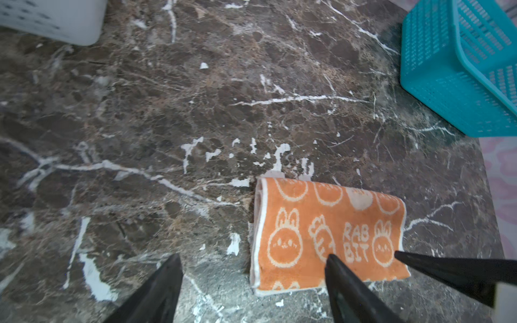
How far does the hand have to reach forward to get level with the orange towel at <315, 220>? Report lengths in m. Approx. 0.122 m.
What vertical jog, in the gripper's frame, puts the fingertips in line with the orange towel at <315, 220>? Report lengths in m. It's 0.088 m down.
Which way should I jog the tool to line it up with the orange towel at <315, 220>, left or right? That's right.
